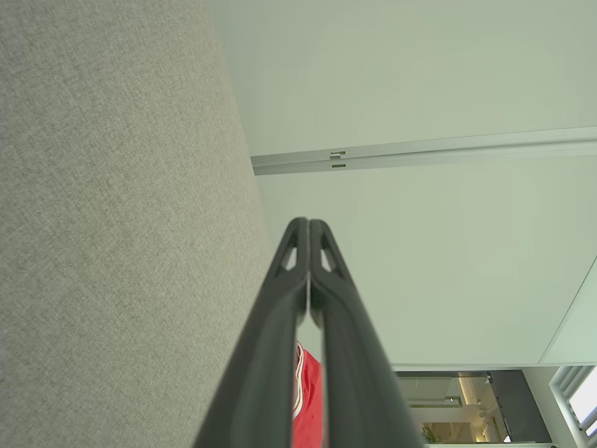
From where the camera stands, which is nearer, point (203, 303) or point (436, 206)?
point (203, 303)

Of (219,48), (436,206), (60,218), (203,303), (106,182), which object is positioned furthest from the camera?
(436,206)

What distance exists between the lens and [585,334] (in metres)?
1.131

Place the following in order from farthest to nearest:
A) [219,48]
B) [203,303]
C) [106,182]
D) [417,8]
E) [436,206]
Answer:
1. [436,206]
2. [417,8]
3. [219,48]
4. [203,303]
5. [106,182]

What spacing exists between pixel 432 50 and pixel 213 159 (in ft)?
1.820

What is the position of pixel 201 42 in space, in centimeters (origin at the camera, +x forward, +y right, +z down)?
(30.3, -9.3, -17.5)

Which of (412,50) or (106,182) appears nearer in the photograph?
(106,182)

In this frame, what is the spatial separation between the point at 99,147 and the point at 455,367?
1513mm

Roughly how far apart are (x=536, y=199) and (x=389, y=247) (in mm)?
397

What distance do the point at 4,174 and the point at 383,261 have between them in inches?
38.57

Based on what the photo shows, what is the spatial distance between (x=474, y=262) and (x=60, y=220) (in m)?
1.073

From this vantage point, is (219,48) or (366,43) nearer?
(219,48)

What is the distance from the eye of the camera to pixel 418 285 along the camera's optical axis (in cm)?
107.4

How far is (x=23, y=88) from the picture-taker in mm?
132

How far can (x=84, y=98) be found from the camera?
0.163 m

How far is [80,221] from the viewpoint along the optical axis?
0.535 ft

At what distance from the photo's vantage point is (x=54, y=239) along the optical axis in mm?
149

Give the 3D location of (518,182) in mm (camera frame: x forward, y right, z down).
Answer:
(815, 555, -105)

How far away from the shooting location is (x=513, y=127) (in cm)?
72.7

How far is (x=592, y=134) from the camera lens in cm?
71.4

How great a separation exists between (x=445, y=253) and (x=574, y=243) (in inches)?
13.41

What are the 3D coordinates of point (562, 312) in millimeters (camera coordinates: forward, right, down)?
(1076, 877, 295)

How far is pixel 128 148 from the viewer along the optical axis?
195mm
